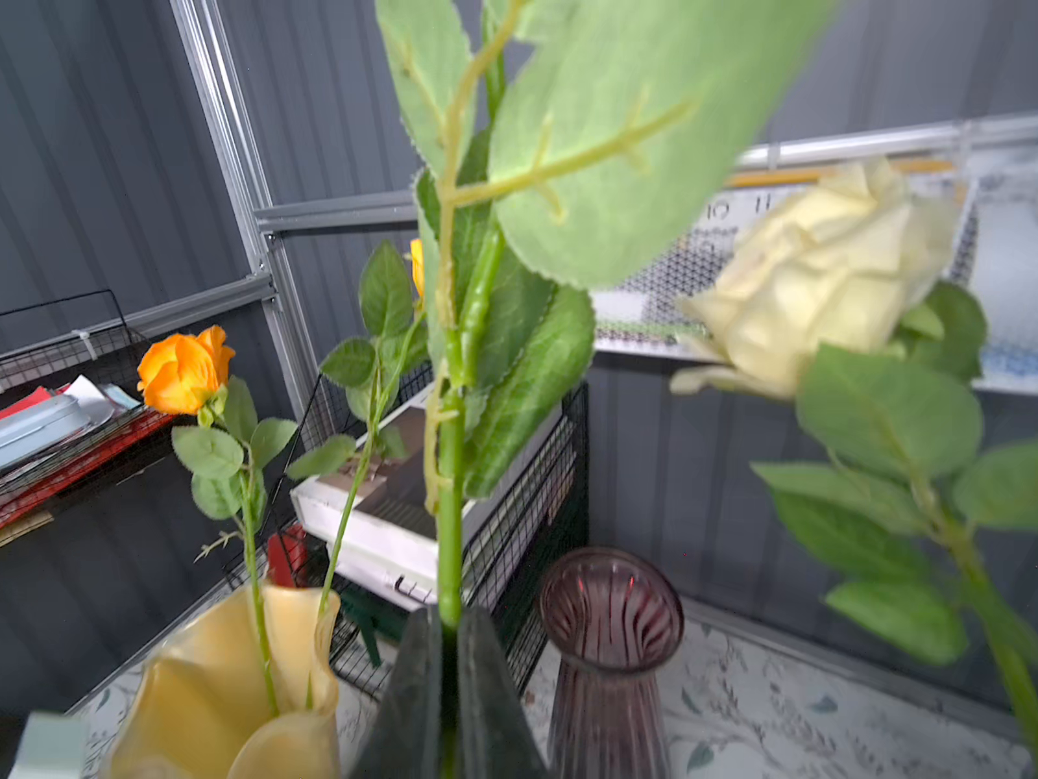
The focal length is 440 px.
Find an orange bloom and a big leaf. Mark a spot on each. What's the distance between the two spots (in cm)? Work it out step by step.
Orange bloom: pixel (182, 369), depth ≈ 33.7 cm
Big leaf: pixel (883, 409), depth ≈ 14.2 cm
Difference across the image ≈ 35.1 cm
Depth difference = 33.7 - 14.2 = 19.5 cm
Total distance = sqrt(difference across the image^2 + depth difference^2) = sqrt(35.1^2 + 19.5^2) = 40.2 cm
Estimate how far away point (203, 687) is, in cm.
32.2
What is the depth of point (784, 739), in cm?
40.1
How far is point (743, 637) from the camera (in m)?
0.486
